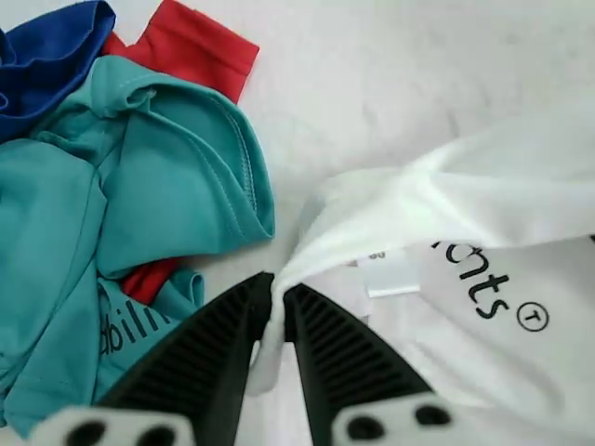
Q: Estimate the true distance between point (193, 72) and point (204, 33).
A: 2.1 centimeters.
Q: What is the depth value of point (193, 72)?
A: 22.7 centimeters.
Q: Is point (214, 315) further away from the camera than point (82, 352)? Reply YES or NO.
A: NO.
Q: From the camera, how far is point (403, 27)?
A: 21.5 centimeters.
Q: Give an estimate of the distance between point (403, 27) and point (214, 315).
A: 17.9 centimeters.
Q: Tell me how far into the scene point (129, 191) sits, measured from the camera.
A: 20.5 centimeters.
Q: distance between point (129, 191) and point (334, 354)?
A: 14.8 centimeters.
Q: Tell me the distance from the camera to point (204, 33).
A: 21.9 centimeters.
